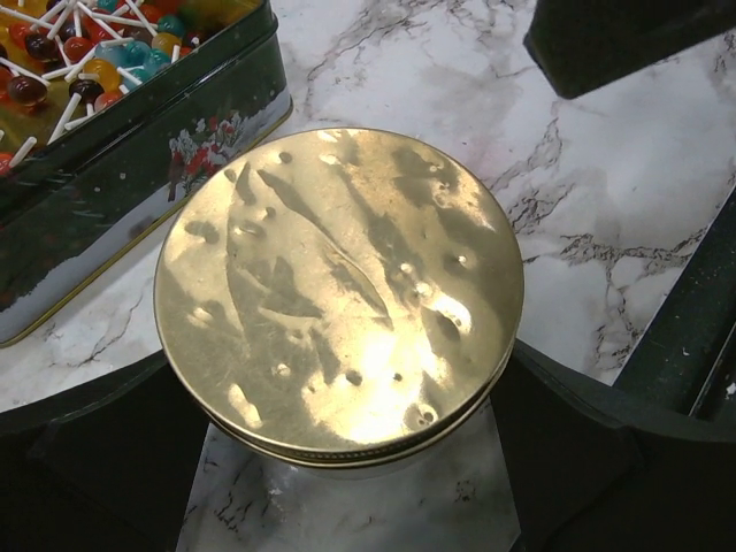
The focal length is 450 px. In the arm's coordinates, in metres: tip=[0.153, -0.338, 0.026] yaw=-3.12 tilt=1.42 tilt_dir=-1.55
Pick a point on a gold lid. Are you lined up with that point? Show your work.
Gold lid: pixel (338, 293)
Going straight down, the gripper lands at: (351, 338)
Offset right in the image ~ 0.001 m
Offset up in the image ~ -0.014 m, after correcting for the viewing angle (in raw pixels, the point is above the landing spot)
Image right, in the arm's axes = (cos(yaw), sin(yaw)) = (cos(-3.12), sin(-3.12)) = (-1.000, -0.022)
Image up, in the arm's axes = (-sin(yaw), cos(yaw)) = (0.022, -1.000)
Move = offset right * image right + offset up * image up = 0.001 * (-1.000, -0.022) + (-0.014) * (0.022, -1.000) = (-0.001, 0.014) m
New position = tip + move = (0.153, -0.338) + (-0.001, 0.014) = (0.152, -0.324) m
Length of the move = sqrt((-0.001)**2 + 0.014**2) = 0.014 m
Lined up (within 0.02 m)? 0.014 < 0.02, so yes
